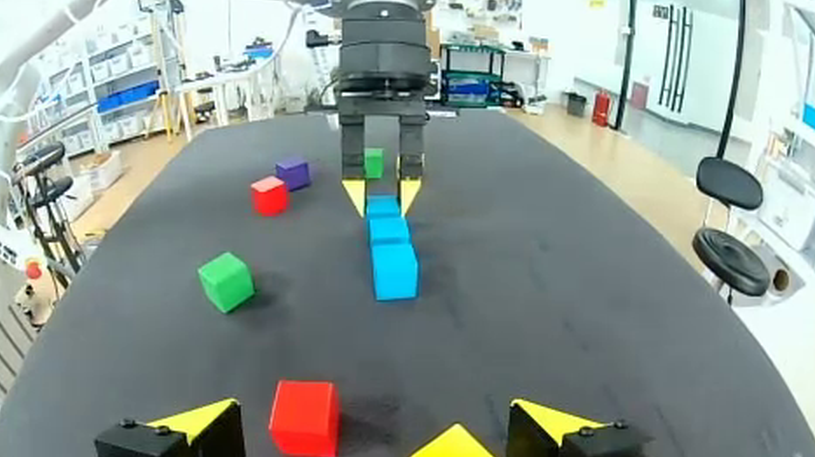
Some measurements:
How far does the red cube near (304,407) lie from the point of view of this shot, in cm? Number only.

17.0

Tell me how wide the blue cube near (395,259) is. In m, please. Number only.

0.031

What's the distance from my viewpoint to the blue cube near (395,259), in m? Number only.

0.265

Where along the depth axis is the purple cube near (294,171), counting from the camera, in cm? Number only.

41.5

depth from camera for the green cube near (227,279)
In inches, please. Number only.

9.9

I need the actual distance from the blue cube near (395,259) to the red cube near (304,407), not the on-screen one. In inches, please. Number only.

5.2

